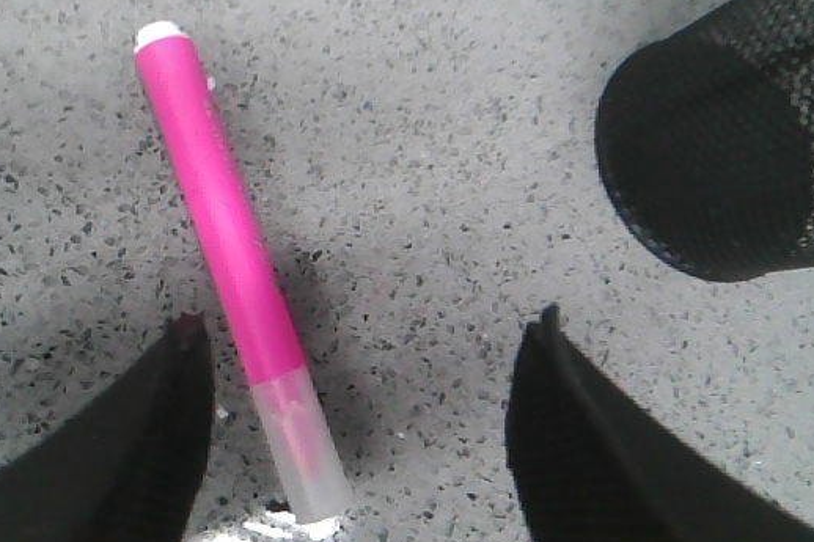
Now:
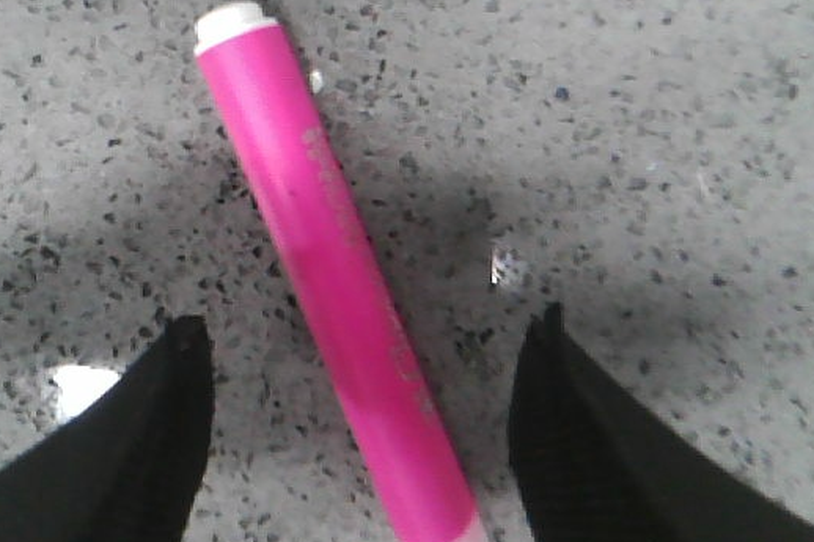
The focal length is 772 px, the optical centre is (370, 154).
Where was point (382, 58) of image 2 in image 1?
[256, 70]
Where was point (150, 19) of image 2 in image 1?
[104, 30]
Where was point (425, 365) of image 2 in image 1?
[275, 269]
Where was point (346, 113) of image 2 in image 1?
[231, 101]
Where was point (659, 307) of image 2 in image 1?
[428, 239]
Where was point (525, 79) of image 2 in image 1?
[345, 91]
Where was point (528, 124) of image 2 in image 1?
[347, 118]
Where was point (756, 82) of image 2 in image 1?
[482, 106]
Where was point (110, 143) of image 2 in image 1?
[68, 105]
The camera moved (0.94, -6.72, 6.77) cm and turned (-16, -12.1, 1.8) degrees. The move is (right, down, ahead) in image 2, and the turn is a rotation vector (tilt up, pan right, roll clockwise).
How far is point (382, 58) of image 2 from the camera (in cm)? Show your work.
In image 1: (256, 70)
Lens distortion: small
With the camera's turn undone = (256, 70) rotated by (16, 12.1, -1.8) degrees = (412, -159)
Shift in y = -159 - 58 = -217 px
Pixels from centre = -159 - 154 = -313 px
Depth = (focal length * move down - pixels from centre * move ahead) / shift = (772 * (-6.72) - (-313) * 6.77) / (-217) = (-5187.84 - (-2119.01)) / (-217) = -3068.83 / (-217) = 14.1 cm
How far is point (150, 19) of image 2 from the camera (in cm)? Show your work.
In image 1: (104, 30)
Lens distortion: small
With the camera's turn undone = (104, 30) rotated by (16, 12.1, -1.8) degrees = (255, -189)
Shift in y = -189 - 19 = -208 px
Pixels from centre = -189 - 154 = -343 px
Depth = (focal length * move down - pixels from centre * move ahead) / shift = (772 * (-6.72) - (-343) * 6.77) / (-208) = (-5187.84 - (-2322.11)) / (-208) = -2865.73 / (-208) = 13.8 cm
